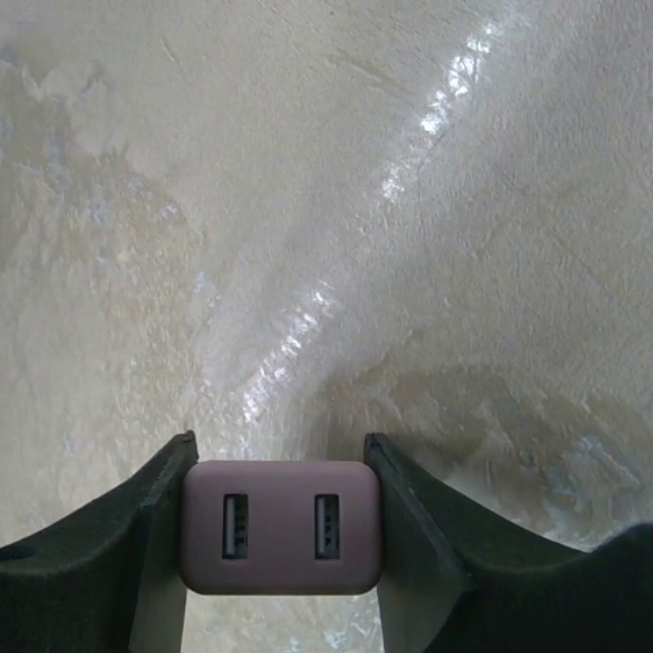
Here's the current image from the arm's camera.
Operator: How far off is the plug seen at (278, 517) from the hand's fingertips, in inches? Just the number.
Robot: 1.5
